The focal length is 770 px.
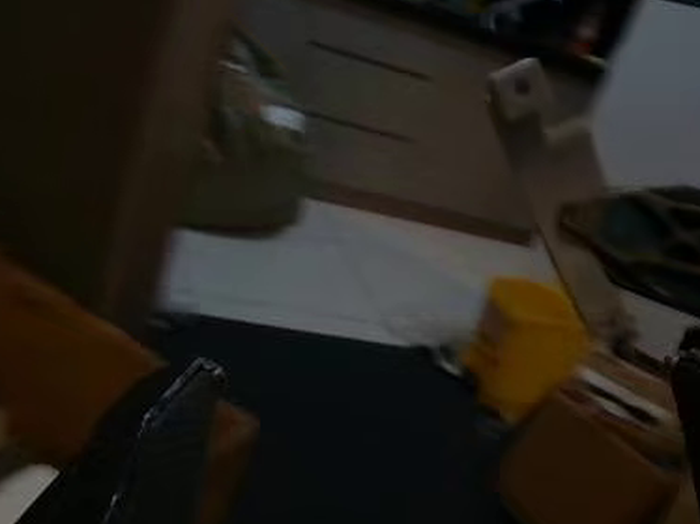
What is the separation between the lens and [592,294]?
7.40 inches

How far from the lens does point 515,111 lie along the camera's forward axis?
0.614ft

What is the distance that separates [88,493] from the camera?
7.7 cm

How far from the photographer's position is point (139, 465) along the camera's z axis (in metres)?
0.081

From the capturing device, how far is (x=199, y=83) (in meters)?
0.744

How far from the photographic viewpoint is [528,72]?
0.187 m

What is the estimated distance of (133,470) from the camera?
0.080 meters

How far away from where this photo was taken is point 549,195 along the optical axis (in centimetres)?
18.5

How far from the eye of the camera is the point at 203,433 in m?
0.101
